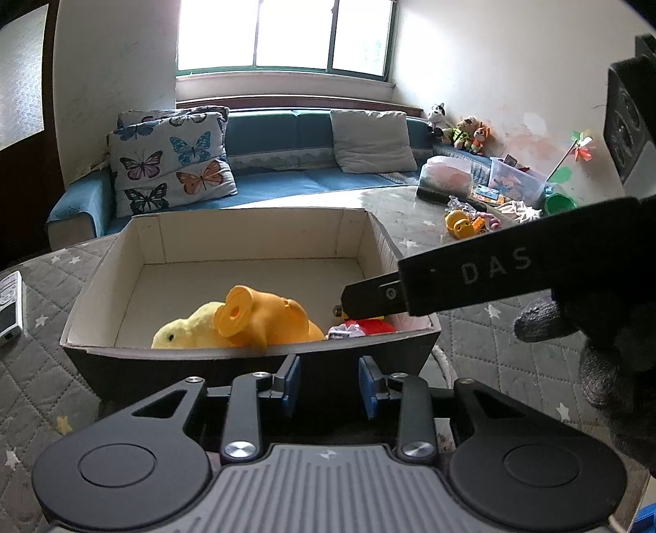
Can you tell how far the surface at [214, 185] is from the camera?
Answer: 134.0 centimetres
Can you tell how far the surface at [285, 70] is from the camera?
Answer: 212.7 centimetres
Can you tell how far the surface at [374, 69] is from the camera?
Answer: 247.8 centimetres
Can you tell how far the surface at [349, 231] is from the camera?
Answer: 35.7 centimetres
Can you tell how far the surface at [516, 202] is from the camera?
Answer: 147.8 centimetres
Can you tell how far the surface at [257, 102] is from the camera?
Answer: 180.3 centimetres
